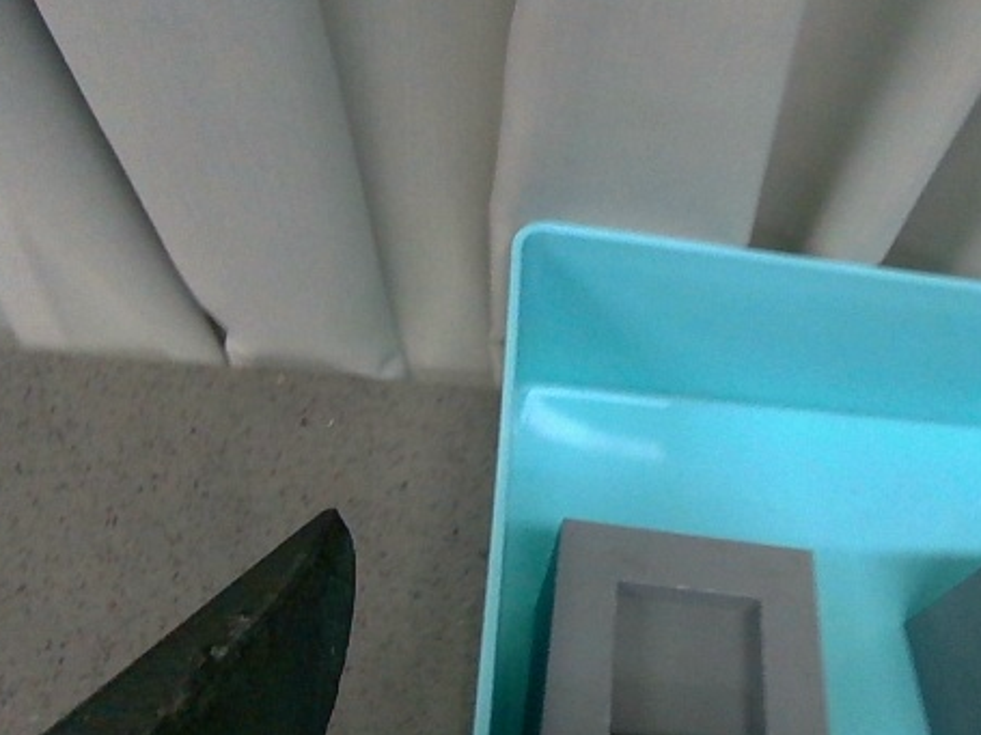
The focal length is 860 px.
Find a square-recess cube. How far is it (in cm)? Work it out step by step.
Pixel: (682, 725)
Endpoints: (546, 679), (824, 711)
Apparent size = √((824 − 546)² + (711 − 679)²) = 280 px
Real size ≈ 8.9 cm
Distance from the camera = focal length × real size ÷ apparent size = 860 × 8.9 ÷ 280 = 27.3 cm
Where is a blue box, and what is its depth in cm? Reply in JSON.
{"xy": [908, 427], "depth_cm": 45.8}
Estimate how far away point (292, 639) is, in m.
0.082
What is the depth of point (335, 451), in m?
0.386
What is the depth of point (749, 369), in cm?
41.7
